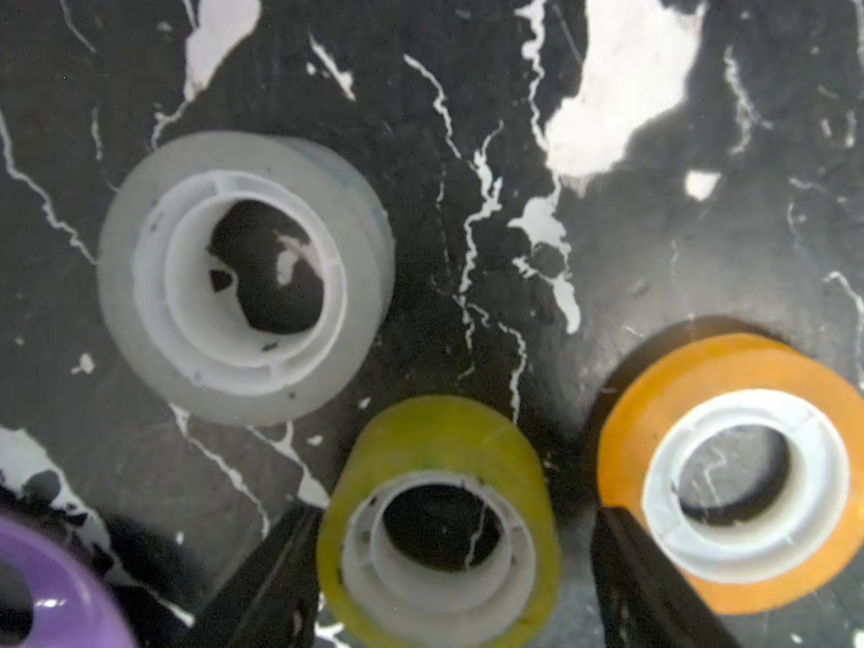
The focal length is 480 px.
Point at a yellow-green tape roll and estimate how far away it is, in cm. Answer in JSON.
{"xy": [441, 619], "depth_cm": 9.5}
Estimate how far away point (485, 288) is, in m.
0.096
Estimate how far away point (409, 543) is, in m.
0.107
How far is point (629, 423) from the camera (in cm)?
9.4
